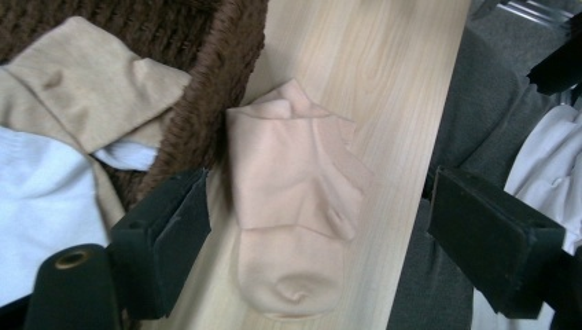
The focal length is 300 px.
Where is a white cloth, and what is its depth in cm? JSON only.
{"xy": [544, 180], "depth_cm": 30.2}
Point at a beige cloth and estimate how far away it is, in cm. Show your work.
Pixel: (302, 180)
Edges: (234, 204), (364, 195)
Apparent size = √((364 - 234)² + (204 - 195)²) = 130 px
Actual size ≈ 10.5 cm
Depth = focal length · actual size / apparent size = 300 · 10.5 / 130 = 24.2 cm
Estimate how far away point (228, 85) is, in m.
0.169
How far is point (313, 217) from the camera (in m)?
0.236
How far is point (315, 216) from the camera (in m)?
0.236
